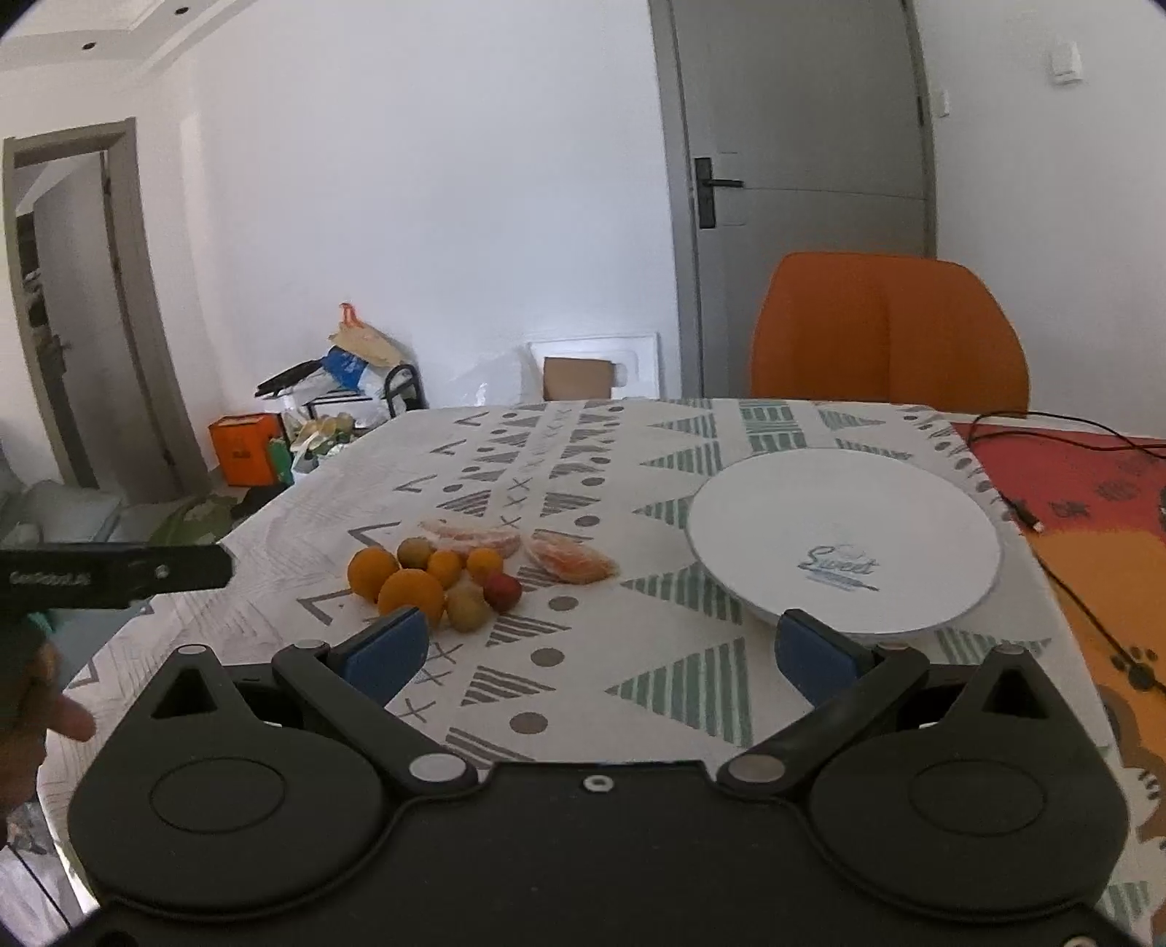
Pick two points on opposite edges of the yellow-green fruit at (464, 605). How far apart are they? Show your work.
Actual size ≈ 2.8 cm
Edge pixels: (455, 588), (477, 629)
Size in pixels = √((477 - 455)² + (629 - 588)²) = 47 px
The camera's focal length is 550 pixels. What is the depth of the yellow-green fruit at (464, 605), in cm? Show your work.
Depth = focal length · actual size / size in pixels = 550 · 2.8 / 47 = 32.8 cm
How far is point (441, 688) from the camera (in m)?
0.28
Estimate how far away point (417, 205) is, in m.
1.72
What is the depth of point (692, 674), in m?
0.27
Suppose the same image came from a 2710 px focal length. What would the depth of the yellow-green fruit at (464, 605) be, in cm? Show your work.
Depth = focal length · actual size / size in pixels = 2710 · 2.8 / 47 = 161.4 cm
